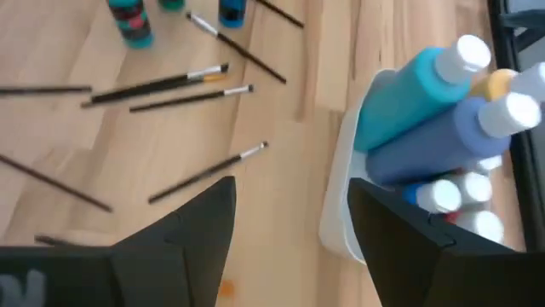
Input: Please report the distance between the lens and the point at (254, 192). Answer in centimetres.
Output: Approx. 30.2 centimetres
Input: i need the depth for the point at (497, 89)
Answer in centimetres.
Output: Approx. 22.4 centimetres
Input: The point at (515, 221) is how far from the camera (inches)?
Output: Approx. 14.1 inches
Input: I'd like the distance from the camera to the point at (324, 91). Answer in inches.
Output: Approx. 14.0 inches
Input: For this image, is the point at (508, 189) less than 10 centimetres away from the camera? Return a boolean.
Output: False
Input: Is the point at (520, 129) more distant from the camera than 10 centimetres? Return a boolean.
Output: True
